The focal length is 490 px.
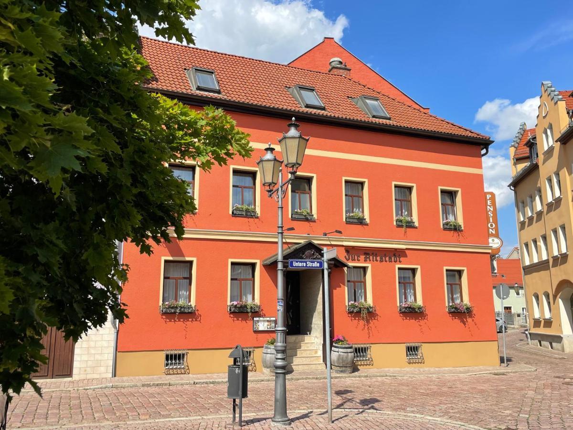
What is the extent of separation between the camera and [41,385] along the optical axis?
38.6ft

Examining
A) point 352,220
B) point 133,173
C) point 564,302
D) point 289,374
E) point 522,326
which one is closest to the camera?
point 133,173

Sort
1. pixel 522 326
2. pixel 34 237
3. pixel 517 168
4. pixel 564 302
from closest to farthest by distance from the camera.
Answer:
1. pixel 34 237
2. pixel 564 302
3. pixel 517 168
4. pixel 522 326

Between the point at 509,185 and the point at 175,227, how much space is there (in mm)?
29706

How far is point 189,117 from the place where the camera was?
6566mm

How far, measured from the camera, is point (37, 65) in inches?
104

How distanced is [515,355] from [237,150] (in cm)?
1981

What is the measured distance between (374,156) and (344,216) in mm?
2613

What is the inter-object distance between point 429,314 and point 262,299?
612 cm

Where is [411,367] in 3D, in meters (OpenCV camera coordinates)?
(4.20, 5.13, 16.47)

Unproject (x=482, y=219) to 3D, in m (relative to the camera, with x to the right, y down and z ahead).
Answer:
(7.48, 0.17, 18.70)

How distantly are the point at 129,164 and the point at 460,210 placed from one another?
16203 millimetres

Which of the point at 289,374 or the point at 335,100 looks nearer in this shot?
the point at 289,374

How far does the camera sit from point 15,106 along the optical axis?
2.30 m

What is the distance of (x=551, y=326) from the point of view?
2500 centimetres

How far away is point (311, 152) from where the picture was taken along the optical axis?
1664cm

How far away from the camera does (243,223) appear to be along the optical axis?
605 inches

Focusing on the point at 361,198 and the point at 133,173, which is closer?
the point at 133,173

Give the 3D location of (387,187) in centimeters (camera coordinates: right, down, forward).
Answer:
(361, -98, 1750)

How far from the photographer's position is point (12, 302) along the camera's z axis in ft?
10.3

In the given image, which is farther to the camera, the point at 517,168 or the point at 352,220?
the point at 517,168

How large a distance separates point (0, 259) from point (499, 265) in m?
55.1

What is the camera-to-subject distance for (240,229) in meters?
15.3
